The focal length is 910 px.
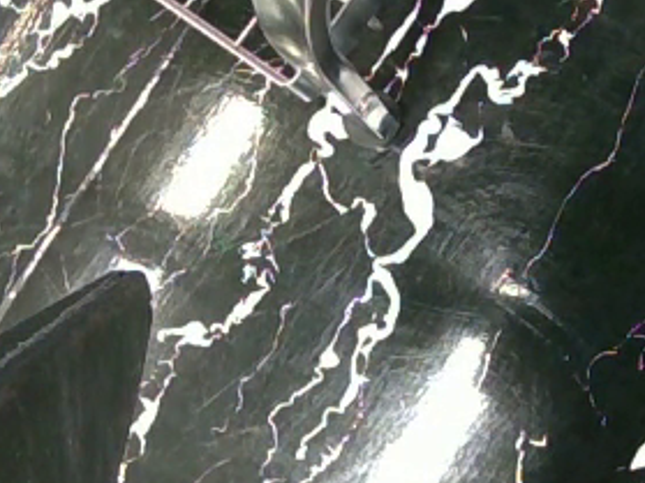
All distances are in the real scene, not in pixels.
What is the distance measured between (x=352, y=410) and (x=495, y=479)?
6.1cm

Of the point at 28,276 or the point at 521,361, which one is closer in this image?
the point at 521,361

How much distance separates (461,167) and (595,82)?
62 mm

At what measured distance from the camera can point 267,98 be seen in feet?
1.23

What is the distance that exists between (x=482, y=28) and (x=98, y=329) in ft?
0.85

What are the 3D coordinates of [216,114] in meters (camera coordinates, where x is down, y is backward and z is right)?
(-0.053, -0.378, -0.043)

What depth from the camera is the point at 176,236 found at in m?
0.38

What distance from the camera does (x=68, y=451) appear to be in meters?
0.12

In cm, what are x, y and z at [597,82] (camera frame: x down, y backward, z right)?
(-6.2, -34.1, 10.7)

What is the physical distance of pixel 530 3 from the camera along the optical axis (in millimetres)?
349

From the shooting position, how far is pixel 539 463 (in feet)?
1.12

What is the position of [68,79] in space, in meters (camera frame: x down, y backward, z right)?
(-0.070, -0.395, -0.108)

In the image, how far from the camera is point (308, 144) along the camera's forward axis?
368 millimetres

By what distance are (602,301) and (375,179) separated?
100mm

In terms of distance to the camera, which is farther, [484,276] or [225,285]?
[225,285]

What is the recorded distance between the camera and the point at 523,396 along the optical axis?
34.5 cm

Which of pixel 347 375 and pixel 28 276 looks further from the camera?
pixel 28 276

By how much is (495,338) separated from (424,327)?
0.092 feet

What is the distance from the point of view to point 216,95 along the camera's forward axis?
1.243 feet

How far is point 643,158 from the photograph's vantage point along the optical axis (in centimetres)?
33.6

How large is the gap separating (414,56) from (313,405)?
0.14 m
